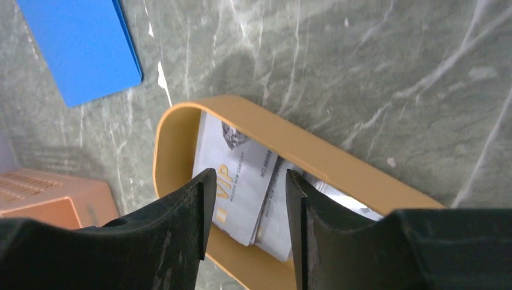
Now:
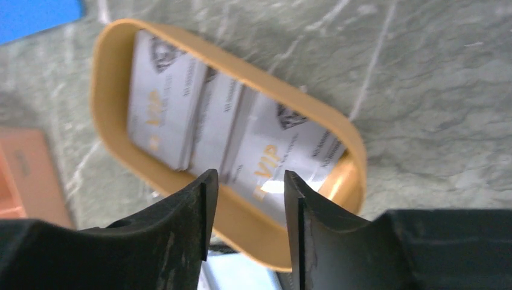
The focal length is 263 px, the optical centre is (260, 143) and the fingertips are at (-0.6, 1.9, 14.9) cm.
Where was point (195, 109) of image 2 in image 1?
[267, 189]
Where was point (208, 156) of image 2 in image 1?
[280, 234]
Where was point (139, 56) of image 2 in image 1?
[204, 131]
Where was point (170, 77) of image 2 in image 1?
[242, 154]
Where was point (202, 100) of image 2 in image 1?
[272, 180]
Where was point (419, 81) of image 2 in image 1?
out of view
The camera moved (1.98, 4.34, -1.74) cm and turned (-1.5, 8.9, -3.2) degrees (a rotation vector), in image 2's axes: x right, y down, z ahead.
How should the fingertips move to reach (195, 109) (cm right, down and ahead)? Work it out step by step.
Match in image 1: (267, 189)
Lens distortion: small
With the camera's turn undone = (267, 189) rotated by (1.5, -8.9, 3.2) degrees = (224, 181)
Disparity in y = 181 - 109 = 72 px
Pixels from centre = 181 - 143 = 38 px
Depth = (focal length · move down - pixels from centre · move ahead) / disparity = (263 · 4.34 - 38 · (-1.74)) / 72 = (1141.42 - (-66.12)) / 72 = 1207.54 / 72 = 16.8 cm
Right of the camera = (x - centre x) · depth / focal length = (195 - 260) · 16.8 / 263 = -4.2 cm
Down from the camera = (y - centre y) · depth / focal length = (109 - 143) · 16.8 / 263 = -2.2 cm
Offset = (right, down, depth) - fingertips = (-4.2, -2.2, 16.8) - (-0.6, 1.9, 14.9) = (-3.6, -4.1, 1.9) cm
Would the fingertips close on that exact spot? no
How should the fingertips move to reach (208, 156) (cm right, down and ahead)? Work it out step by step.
Match in image 1: (280, 234)
Lens distortion: small
With the camera's turn undone = (280, 234) rotated by (1.5, -8.9, 3.2) degrees = (234, 226)
Disparity in y = 226 - 156 = 70 px
Pixels from centre = 226 - 143 = 83 px
Depth = (focal length · move down - pixels from centre · move ahead) / disparity = (263 · 4.34 - 83 · (-1.74)) / 70 = (1141.42 - (-144.42)) / 70 = 1285.84 / 70 = 18.4 cm
Right of the camera = (x - centre x) · depth / focal length = (208 - 260) · 18.4 / 263 = -3.6 cm
Down from the camera = (y - centre y) · depth / focal length = (156 - 143) · 18.4 / 263 = 0.9 cm
Offset = (right, down, depth) - fingertips = (-3.6, 0.9, 18.4) - (-0.6, 1.9, 14.9) = (-3.0, -1.0, 3.5) cm
Would the fingertips close on that exact spot? no
